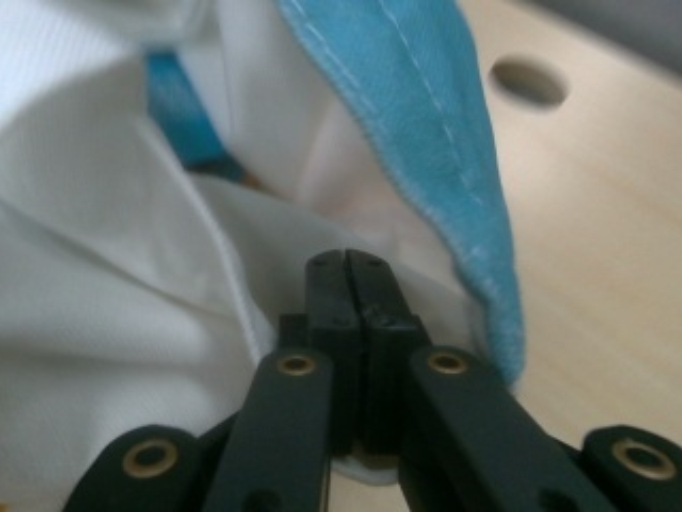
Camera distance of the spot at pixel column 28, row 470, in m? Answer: 0.148
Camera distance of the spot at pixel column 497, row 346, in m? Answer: 0.095
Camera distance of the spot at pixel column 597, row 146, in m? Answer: 0.294
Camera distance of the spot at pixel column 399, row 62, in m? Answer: 0.084
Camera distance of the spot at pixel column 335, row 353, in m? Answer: 0.079
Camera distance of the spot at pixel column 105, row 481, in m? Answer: 0.051
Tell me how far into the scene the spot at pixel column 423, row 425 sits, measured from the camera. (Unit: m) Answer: 0.067
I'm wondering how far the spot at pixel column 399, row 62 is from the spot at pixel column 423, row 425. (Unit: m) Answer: 0.061
